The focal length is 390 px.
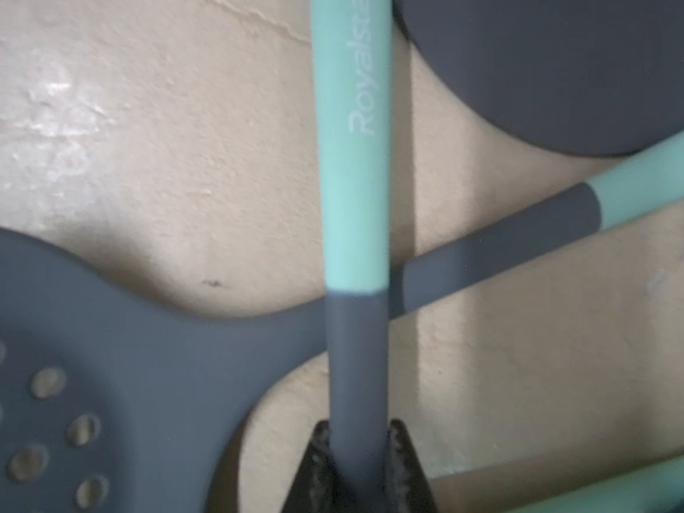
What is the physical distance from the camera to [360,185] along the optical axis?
0.086 metres

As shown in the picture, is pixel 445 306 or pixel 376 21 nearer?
pixel 376 21

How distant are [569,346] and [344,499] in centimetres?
8.1

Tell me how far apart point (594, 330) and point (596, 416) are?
2.5 centimetres

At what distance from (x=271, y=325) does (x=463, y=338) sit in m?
0.056

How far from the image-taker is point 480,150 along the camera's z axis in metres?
0.114

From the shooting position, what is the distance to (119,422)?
0.091 metres

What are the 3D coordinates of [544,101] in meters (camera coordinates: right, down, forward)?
(0.061, -0.043, 0.112)

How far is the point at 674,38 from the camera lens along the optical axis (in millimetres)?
116

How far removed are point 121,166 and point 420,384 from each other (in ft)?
0.319

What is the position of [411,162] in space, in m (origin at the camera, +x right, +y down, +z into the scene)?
(0.020, -0.025, 0.111)

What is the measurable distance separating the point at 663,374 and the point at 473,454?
2.67 inches

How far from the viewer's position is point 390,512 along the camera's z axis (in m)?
0.077

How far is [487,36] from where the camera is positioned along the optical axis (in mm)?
109

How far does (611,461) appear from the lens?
12.4 cm

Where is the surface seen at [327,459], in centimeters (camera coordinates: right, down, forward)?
(-0.3, 4.0, 8.7)

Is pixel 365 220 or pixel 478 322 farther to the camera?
pixel 478 322

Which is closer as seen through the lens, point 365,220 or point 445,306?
point 365,220

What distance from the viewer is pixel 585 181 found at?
109 mm

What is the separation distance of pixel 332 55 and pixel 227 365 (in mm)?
73

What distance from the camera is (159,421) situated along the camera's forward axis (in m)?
0.095
